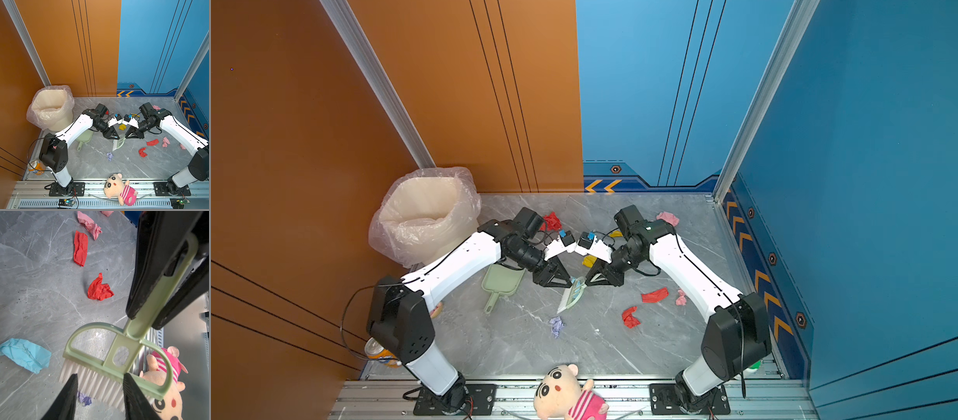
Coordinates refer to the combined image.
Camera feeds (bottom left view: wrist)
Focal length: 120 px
Operator: Ignoring left-right and up-down, how far ahead of the fingers along the gripper's pointing direction is the light blue scrap located at (x=23, y=354)? Reply in plain English.
Robot: The light blue scrap located at (x=23, y=354): 9cm.
Operator: Which direction and how far sideways to align the fingertips with the light blue scrap located at (x=23, y=354)? Reply in plain English.
Robot: 13cm to the left to line up with the light blue scrap located at (x=23, y=354).
